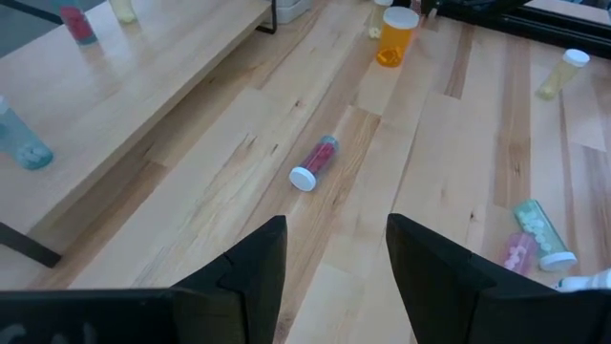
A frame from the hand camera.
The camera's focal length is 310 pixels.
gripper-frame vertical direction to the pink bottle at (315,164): Down.
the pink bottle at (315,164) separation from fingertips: 203mm.
